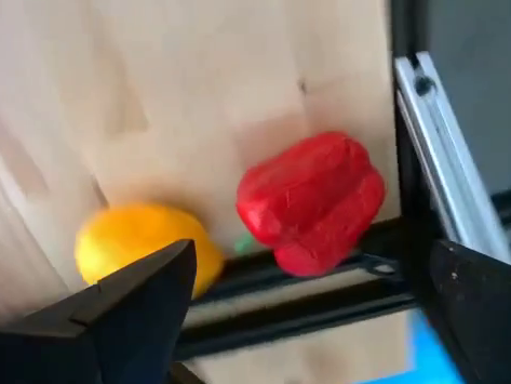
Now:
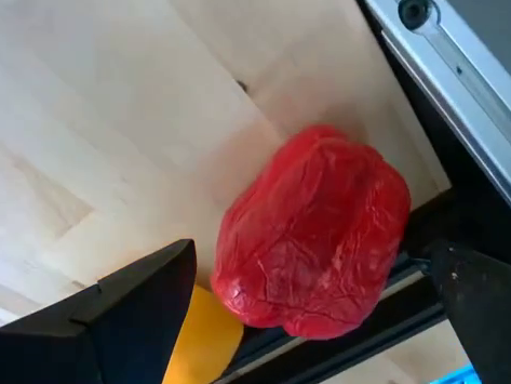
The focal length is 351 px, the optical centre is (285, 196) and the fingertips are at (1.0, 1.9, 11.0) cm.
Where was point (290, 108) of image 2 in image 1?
[323, 115]
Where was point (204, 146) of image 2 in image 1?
[253, 115]
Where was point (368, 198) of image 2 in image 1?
[362, 185]
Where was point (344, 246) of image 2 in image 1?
[338, 208]
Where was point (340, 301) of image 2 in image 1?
[321, 246]
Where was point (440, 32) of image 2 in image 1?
[434, 103]
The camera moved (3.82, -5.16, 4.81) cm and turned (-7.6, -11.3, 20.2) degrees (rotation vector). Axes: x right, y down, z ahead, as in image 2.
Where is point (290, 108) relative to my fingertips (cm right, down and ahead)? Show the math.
Match in image 1: (323, 115)
Lens distortion: small
With the camera's turn undone = (323, 115) rotated by (7.6, 11.3, -20.2) degrees = (355, 40)
Disparity in y = 40 - 108 = -68 px
Pixels from centre = 40 - 196 = -156 px
Depth = (focal length * move down - pixels from centre * move ahead) / disparity = (351 * (-5.16) - (-156) * 4.81) / (-68) = (-1811.16 - (-750.36)) / (-68) = -1060.8 / (-68) = 15.6 cm
Right of the camera = (x - centre x) * depth / focal length = (290 - 285) * 15.6 / 351 = 0.2 cm
Down from the camera = (y - centre y) * depth / focal length = (108 - 196) * 15.6 / 351 = -3.9 cm
Offset = (right, down, depth) - fingertips = (0.2, -3.9, 15.6) - (1.0, 1.9, 11.0) = (-0.8, -5.8, 4.6) cm
Would closing now pinch that exact spot? no
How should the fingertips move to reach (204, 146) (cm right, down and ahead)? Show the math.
Match in image 1: (253, 115)
Lens distortion: small
With the camera's turn undone = (253, 115) rotated by (7.6, 11.3, -20.2) degrees = (286, 70)
Disparity in x = 286 - 204 = 82 px
Pixels from centre = 286 - 285 = 1 px
Depth = (focal length * move right - pixels from centre * move ahead) / disparity = (351 * 3.82 - 1 * 4.81) / 82 = (1340.82 - 4.81) / 82 = 1336.01 / 82 = 16.3 cm
Right of the camera = (x - centre x) * depth / focal length = (204 - 285) * 16.3 / 351 = -3.8 cm
Down from the camera = (y - centre y) * depth / focal length = (146 - 196) * 16.3 / 351 = -2.3 cm
Offset = (right, down, depth) - fingertips = (-3.8, -2.3, 16.3) - (1.0, 1.9, 11.0) = (-4.8, -4.2, 5.3) cm
Would closing now pinch that exact spot? no
